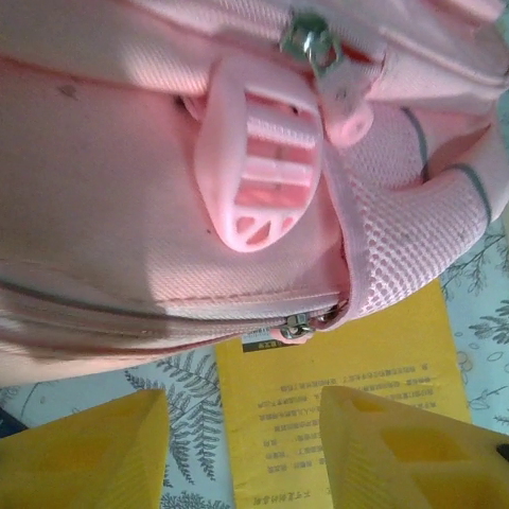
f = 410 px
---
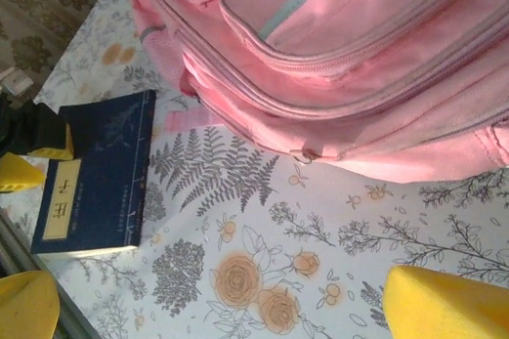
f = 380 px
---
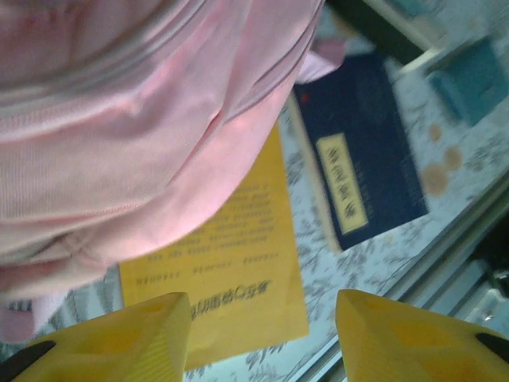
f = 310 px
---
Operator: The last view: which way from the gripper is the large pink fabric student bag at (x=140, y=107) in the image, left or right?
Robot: Left.
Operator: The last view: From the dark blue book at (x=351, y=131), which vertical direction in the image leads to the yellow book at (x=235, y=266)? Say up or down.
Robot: Down.
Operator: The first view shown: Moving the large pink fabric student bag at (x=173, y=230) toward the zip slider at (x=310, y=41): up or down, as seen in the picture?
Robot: Up.
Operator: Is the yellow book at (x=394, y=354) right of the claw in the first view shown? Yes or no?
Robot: Yes.
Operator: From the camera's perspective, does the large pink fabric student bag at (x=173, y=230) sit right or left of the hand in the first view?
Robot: Left.
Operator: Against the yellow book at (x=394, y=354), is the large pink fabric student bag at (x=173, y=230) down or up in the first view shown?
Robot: Up.
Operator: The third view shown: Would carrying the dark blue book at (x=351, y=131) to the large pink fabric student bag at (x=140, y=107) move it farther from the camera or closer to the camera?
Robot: Closer.
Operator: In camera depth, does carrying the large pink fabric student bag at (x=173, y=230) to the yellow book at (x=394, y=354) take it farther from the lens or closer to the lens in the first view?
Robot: Farther.
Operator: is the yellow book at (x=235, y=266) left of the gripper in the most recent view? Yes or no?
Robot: Yes.
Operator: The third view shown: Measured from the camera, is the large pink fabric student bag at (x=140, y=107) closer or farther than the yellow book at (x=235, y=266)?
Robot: Closer.
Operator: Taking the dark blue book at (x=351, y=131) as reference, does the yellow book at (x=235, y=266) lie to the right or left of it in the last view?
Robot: Left.
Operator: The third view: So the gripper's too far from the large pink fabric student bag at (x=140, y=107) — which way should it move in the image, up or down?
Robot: Up.
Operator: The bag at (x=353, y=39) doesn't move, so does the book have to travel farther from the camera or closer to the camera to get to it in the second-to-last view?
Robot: Closer.
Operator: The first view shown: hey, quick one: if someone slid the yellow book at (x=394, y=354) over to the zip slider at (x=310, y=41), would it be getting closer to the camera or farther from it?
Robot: Closer.
